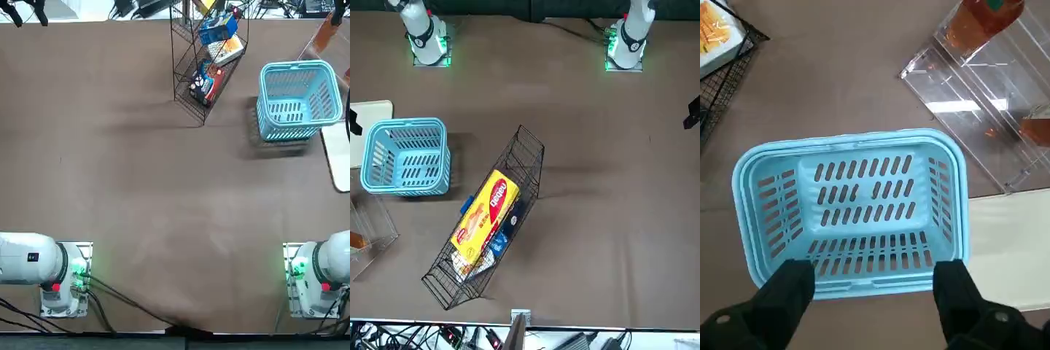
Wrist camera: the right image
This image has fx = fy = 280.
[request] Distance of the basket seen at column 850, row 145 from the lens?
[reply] 38.8 cm
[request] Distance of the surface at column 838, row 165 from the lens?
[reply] 56.4 cm
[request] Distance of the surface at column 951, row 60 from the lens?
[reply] 51.8 cm
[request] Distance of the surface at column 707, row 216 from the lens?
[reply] 60.2 cm
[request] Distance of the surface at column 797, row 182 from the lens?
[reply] 56.1 cm
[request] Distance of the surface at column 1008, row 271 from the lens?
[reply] 57.7 cm
